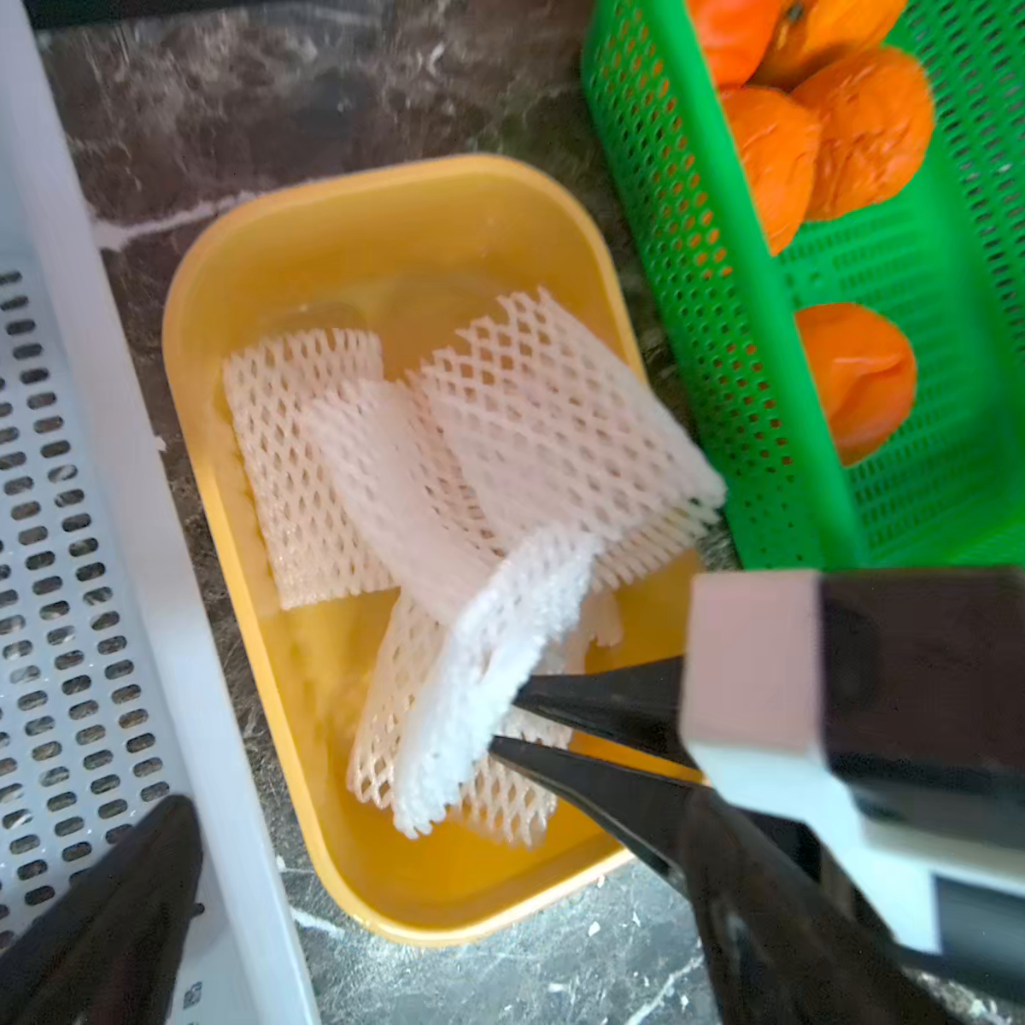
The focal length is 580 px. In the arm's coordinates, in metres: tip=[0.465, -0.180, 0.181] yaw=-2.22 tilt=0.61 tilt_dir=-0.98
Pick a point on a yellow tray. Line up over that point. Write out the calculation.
Yellow tray: pixel (366, 224)
Spot straight below the gripper: (355, 662)
Offset right in the picture ≈ -0.001 m
Offset up in the picture ≈ 0.160 m
Picture right, in the arm's axes = (cos(yaw), sin(yaw)) = (cos(-2.22), sin(-2.22)) = (-0.605, -0.797)
Picture up, in the arm's axes = (-sin(yaw), cos(yaw)) = (0.797, -0.605)
Move = offset right · picture right + offset up · picture up = -0.001 · (-0.605, -0.797) + 0.160 · (0.797, -0.605) = (0.128, -0.096) m
New position = tip + move = (0.465, -0.180) + (0.128, -0.096) = (0.593, -0.276) m
Distance to move = √(0.128² + (-0.096)²) = 0.160 m
Already lined up (within 0.02 m)? 0.160 ≥ 0.02, so no
